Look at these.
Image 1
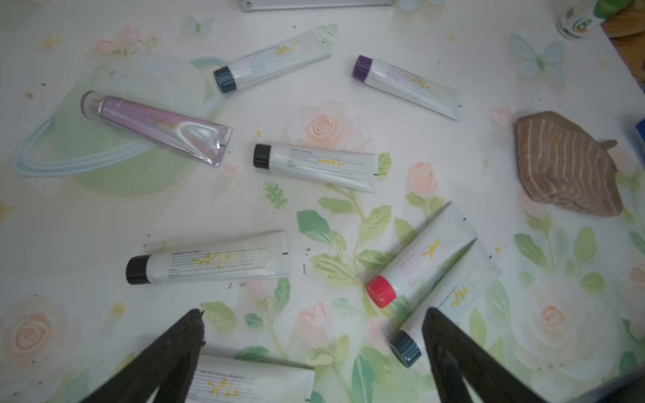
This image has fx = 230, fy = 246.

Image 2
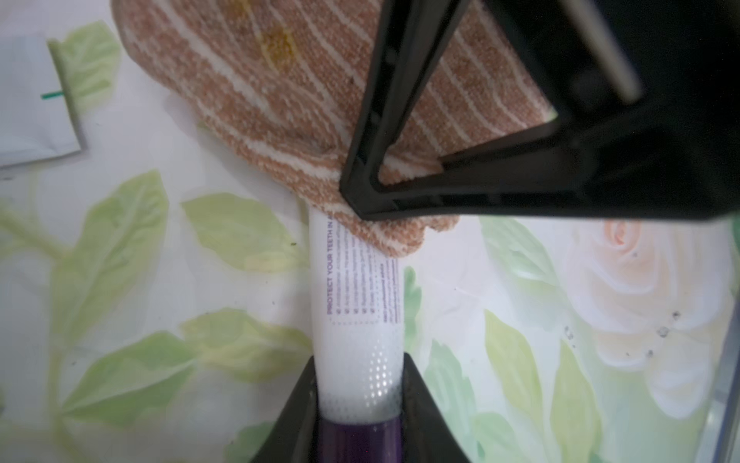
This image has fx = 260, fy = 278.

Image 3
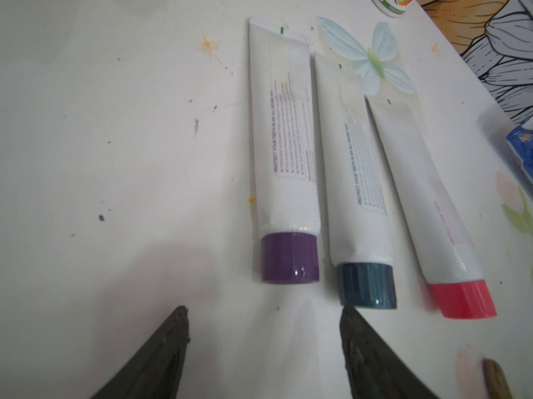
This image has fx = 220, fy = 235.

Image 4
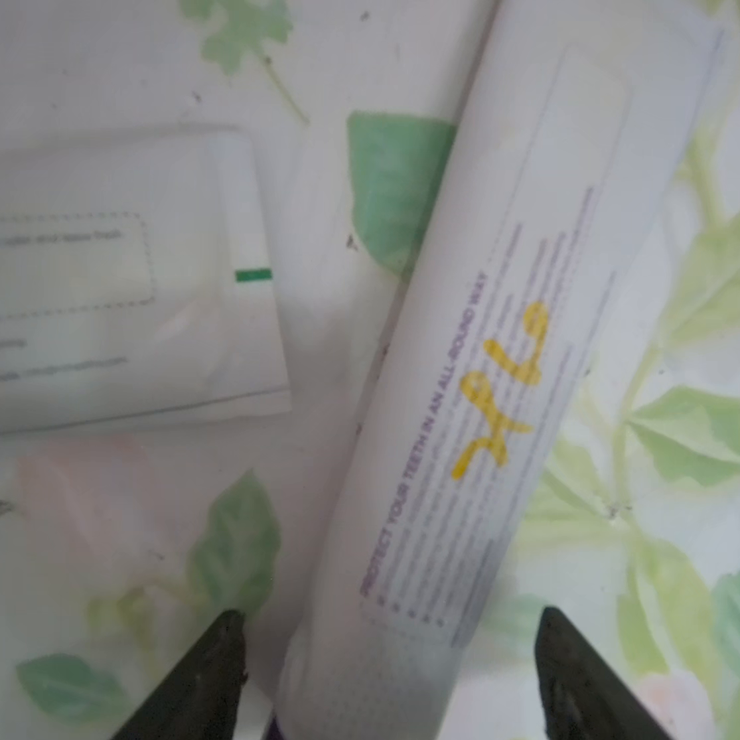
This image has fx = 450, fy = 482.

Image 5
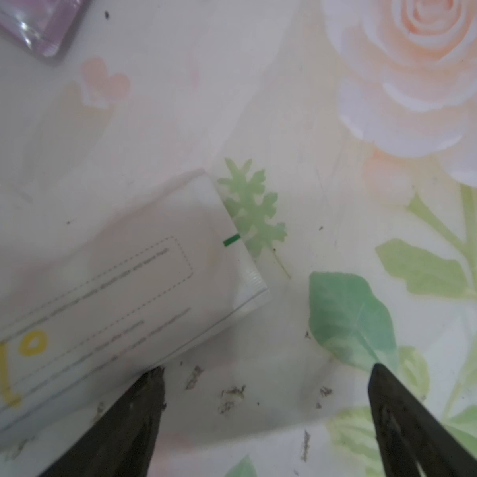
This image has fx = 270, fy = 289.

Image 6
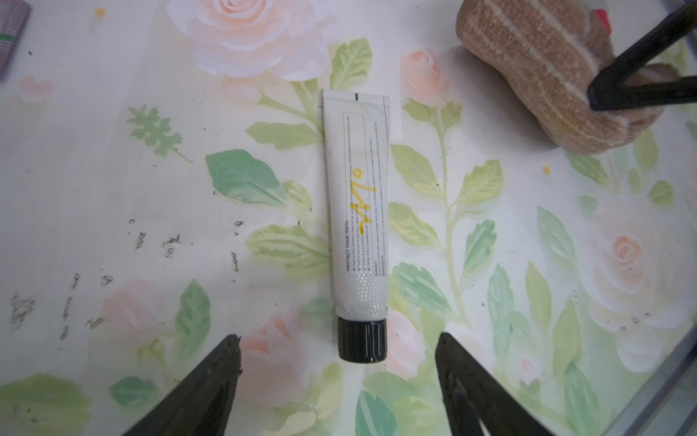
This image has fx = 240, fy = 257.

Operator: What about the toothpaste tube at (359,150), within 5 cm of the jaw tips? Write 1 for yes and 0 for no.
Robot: 0
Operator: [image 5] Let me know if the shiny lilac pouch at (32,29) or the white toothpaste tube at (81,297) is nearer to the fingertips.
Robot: the white toothpaste tube
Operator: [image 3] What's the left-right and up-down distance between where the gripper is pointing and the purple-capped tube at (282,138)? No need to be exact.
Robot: 1 cm to the right and 6 cm up
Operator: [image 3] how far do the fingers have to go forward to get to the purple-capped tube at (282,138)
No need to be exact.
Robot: 6 cm
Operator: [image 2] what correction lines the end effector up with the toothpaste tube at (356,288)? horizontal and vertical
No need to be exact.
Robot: 0 cm to the left and 3 cm up
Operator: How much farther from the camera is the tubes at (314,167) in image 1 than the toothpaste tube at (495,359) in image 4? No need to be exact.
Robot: 19 cm
